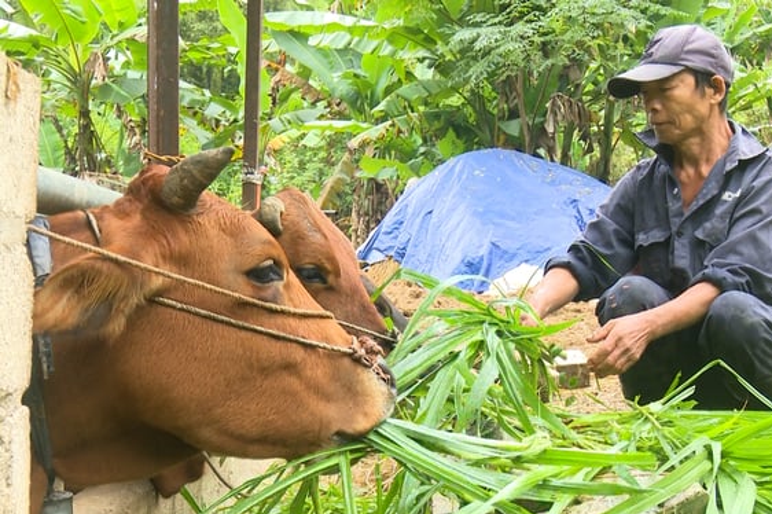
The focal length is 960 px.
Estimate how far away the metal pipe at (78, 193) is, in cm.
261.5
